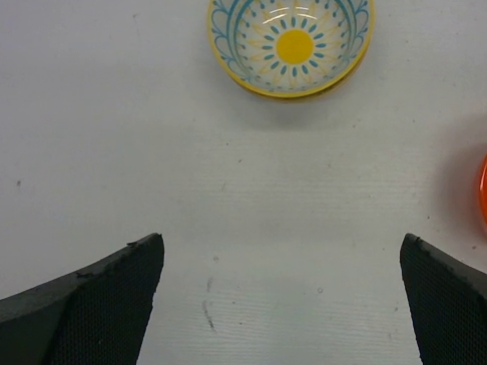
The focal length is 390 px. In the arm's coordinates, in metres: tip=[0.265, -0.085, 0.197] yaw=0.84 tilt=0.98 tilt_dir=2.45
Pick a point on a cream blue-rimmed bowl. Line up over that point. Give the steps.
Cream blue-rimmed bowl: pixel (291, 16)
Spot straight below the gripper: (296, 256)
Error right in the picture ≈ -0.004 m
Error up in the picture ≈ 0.199 m
Picture right, in the arm's axes = (cos(yaw), sin(yaw)) = (cos(0.84), sin(0.84)) = (0.667, 0.745)
Picture up, in the arm's axes = (-sin(yaw), cos(yaw)) = (-0.745, 0.667)
Move = error right × picture right + error up × picture up = -0.004 × (0.667, 0.745) + 0.199 × (-0.745, 0.667) = (-0.151, 0.130) m
New position = tip + move = (0.265, -0.085) + (-0.151, 0.130) = (0.114, 0.045) m
Length of the move = √((-0.151)² + 0.130²) = 0.199 m
Already lined up (within 0.02 m)? 0.199 ≥ 0.02, so no
